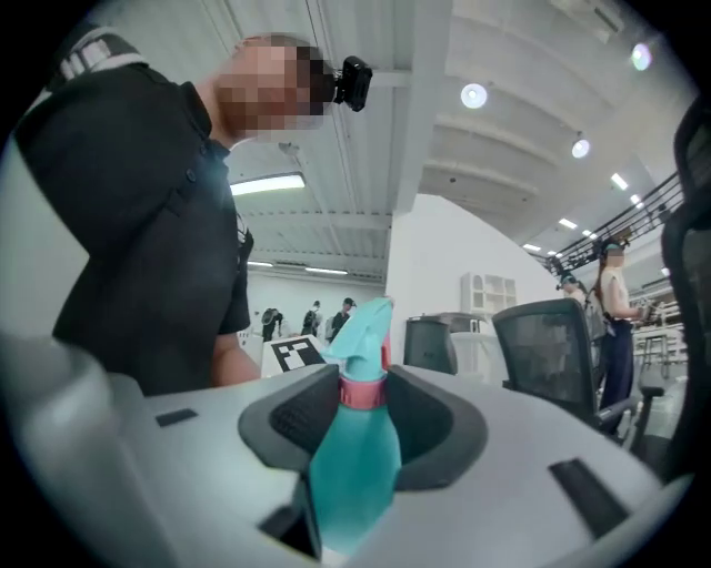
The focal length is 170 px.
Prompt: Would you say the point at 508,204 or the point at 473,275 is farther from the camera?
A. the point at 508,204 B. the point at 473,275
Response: A. the point at 508,204

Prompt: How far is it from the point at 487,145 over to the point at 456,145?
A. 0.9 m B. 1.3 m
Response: A. 0.9 m

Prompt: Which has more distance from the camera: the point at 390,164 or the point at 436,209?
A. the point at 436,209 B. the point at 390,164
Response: A. the point at 436,209

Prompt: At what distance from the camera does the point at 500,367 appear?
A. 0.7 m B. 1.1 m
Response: A. 0.7 m

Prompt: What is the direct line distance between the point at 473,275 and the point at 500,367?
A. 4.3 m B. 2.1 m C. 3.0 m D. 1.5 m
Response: B. 2.1 m

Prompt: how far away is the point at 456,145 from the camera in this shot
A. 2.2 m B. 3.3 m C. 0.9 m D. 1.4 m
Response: B. 3.3 m

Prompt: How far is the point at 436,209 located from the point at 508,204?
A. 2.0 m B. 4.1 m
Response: B. 4.1 m

